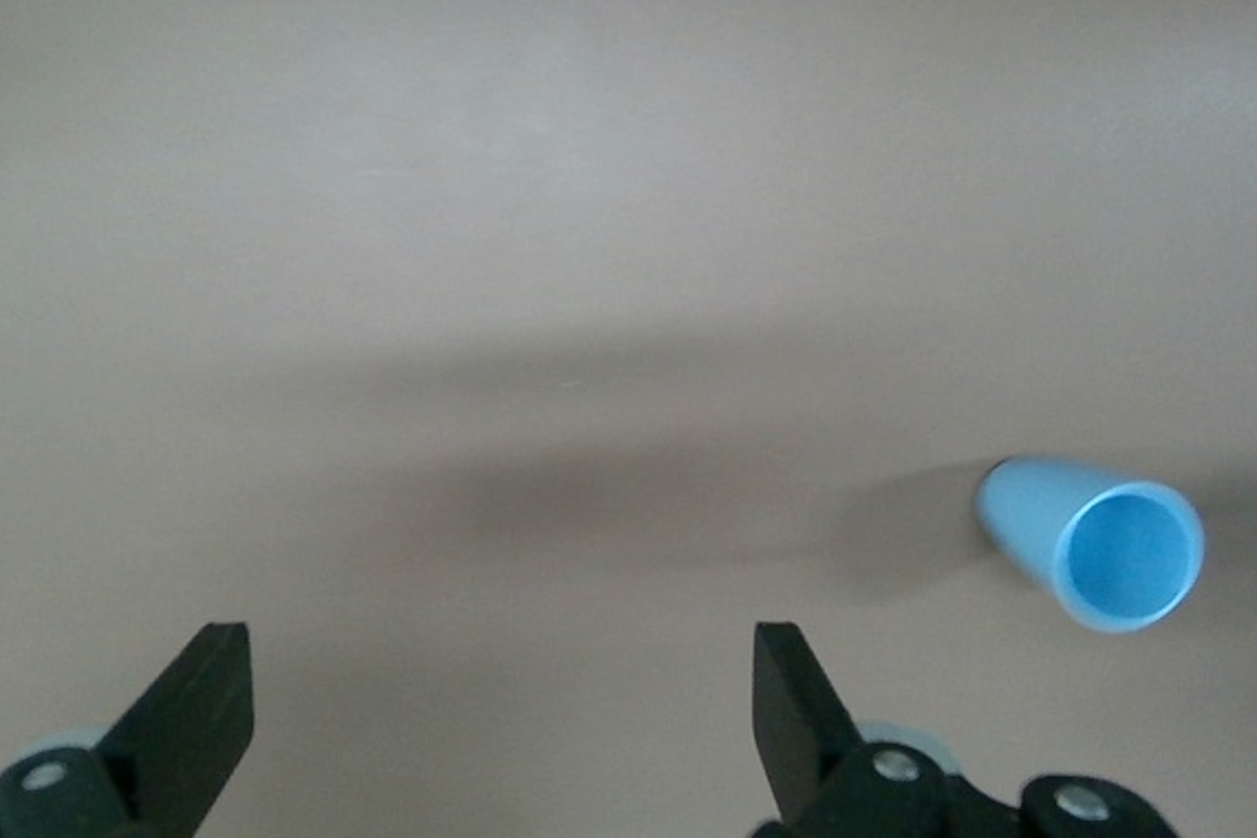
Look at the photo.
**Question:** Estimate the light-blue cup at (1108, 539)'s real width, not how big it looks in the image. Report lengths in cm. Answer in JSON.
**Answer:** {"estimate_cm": 8.2}

